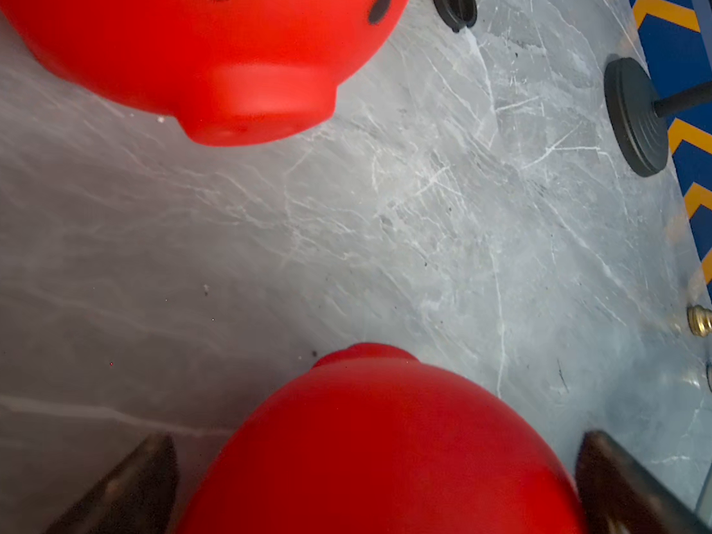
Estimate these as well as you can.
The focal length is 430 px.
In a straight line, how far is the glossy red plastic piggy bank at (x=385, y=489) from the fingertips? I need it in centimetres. 2.2 centimetres
